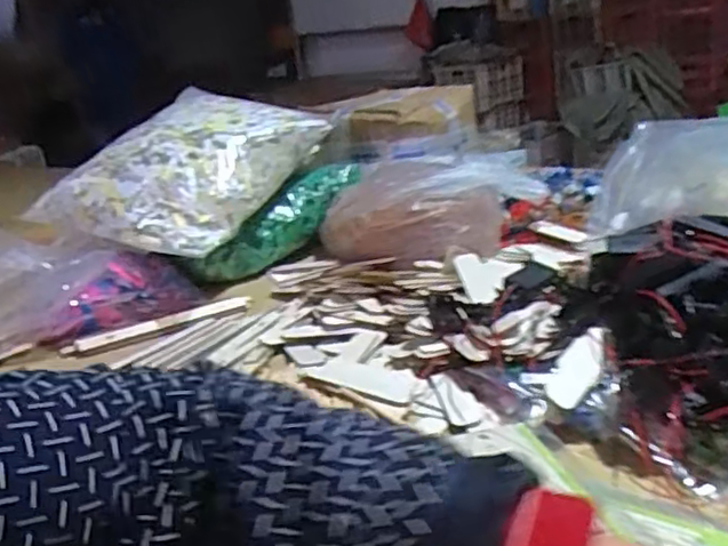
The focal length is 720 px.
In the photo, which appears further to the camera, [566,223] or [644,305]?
[566,223]

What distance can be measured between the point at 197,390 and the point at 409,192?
2.209 ft

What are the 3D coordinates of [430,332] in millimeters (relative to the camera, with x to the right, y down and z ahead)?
(65, 59, 708)

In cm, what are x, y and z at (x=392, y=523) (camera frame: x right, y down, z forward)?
(1.1, 9.5, 27.2)

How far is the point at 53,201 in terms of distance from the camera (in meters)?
0.92

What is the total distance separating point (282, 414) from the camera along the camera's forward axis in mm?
312

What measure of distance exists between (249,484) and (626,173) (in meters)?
0.77

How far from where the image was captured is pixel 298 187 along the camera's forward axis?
41.86 inches

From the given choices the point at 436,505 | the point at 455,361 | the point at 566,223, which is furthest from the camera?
the point at 566,223

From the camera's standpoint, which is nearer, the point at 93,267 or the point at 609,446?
the point at 609,446

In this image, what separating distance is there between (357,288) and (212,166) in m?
0.26

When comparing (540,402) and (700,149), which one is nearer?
(540,402)

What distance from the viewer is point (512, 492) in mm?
277

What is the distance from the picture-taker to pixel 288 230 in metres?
1.03

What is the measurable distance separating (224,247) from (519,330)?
43.8 cm

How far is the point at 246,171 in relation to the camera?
96.4 centimetres

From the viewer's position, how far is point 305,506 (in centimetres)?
28.5

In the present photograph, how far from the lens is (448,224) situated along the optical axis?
3.120 feet

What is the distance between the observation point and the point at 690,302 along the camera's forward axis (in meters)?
0.53

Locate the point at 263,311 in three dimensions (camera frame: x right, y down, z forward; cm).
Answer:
(-12.6, 4.8, 91.3)

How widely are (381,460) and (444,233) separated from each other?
0.69 metres

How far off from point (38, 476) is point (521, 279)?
531mm

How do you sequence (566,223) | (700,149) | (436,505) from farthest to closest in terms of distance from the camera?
(566,223) → (700,149) → (436,505)
